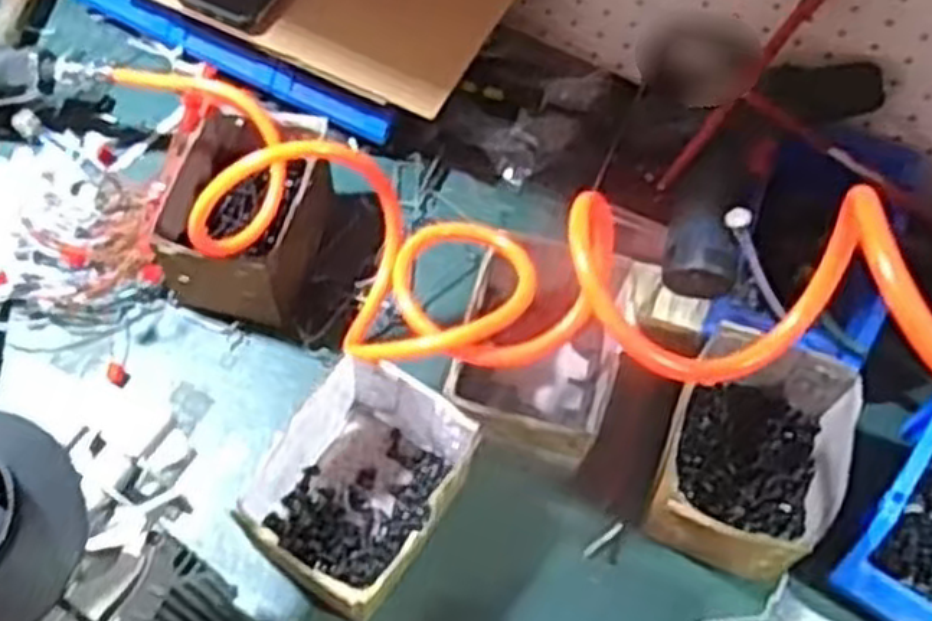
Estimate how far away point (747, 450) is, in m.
0.691
